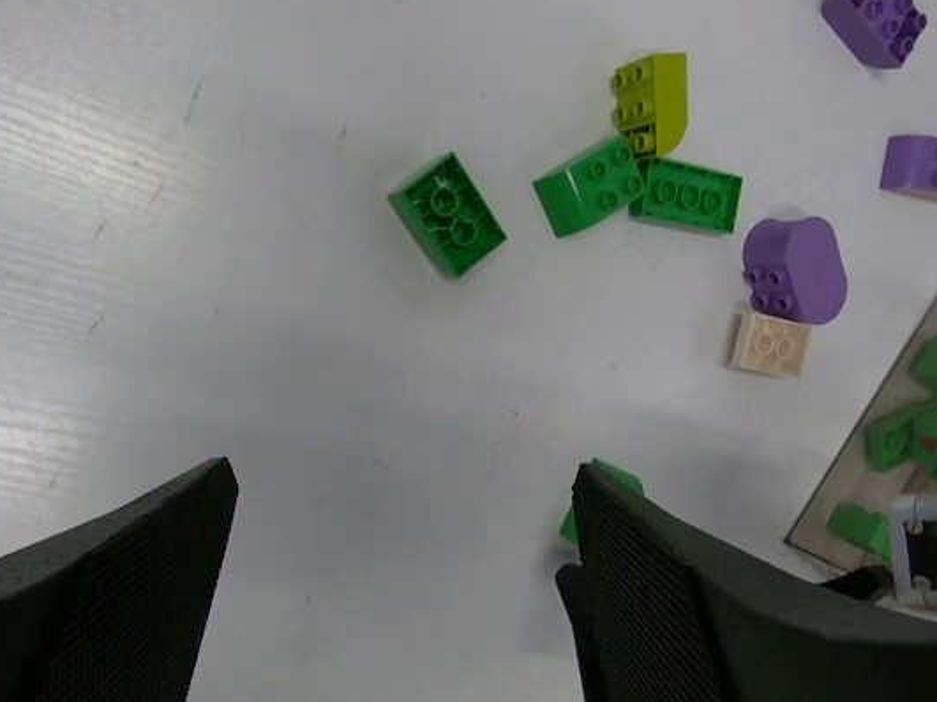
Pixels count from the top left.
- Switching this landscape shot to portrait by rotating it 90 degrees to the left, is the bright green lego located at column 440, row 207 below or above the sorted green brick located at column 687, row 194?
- below
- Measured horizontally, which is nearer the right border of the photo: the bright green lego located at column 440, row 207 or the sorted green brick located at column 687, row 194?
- the sorted green brick
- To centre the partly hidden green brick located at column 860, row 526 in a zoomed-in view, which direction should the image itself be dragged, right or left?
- left
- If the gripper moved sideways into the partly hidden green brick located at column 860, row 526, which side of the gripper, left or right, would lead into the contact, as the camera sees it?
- right
